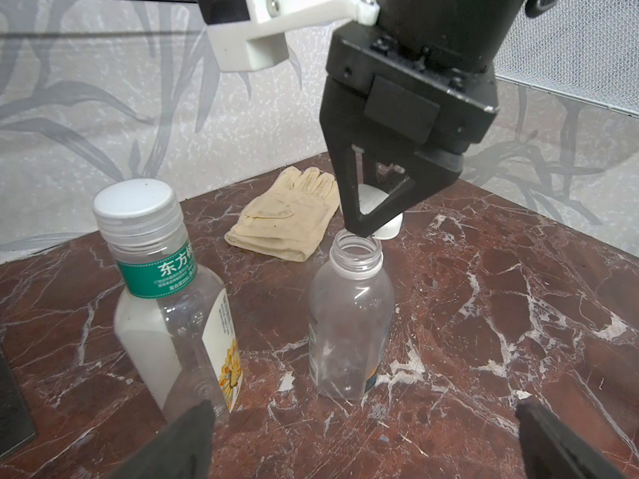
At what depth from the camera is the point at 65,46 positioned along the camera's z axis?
434mm

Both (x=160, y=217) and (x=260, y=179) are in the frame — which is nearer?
(x=160, y=217)

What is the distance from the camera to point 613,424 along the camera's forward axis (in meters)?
0.28

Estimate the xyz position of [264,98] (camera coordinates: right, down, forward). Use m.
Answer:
(-0.102, -0.257, 0.637)

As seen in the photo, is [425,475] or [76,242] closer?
[425,475]

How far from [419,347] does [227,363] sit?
0.680ft

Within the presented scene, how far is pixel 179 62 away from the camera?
52.1 centimetres

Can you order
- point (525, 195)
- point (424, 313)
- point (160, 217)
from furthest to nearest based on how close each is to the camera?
point (525, 195), point (424, 313), point (160, 217)

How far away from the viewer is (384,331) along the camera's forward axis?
0.831 ft

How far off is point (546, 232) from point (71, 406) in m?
0.69

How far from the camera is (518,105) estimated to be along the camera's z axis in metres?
0.60

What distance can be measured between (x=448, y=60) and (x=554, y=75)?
608mm

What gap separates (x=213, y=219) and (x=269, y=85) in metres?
0.28

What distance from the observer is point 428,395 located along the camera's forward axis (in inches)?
12.09

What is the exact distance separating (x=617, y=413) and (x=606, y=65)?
0.52 m

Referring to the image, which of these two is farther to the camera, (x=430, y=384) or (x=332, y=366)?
(x=430, y=384)

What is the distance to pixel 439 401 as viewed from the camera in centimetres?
30.2

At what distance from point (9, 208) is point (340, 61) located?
534mm

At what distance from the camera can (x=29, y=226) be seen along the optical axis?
0.49 m

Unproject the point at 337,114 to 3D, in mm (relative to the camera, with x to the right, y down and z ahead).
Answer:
(9, -50, 134)

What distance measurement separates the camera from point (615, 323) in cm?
37.1

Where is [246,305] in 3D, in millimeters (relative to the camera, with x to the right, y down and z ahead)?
(-86, 76, 399)

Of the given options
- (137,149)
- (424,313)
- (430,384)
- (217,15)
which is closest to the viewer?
(217,15)
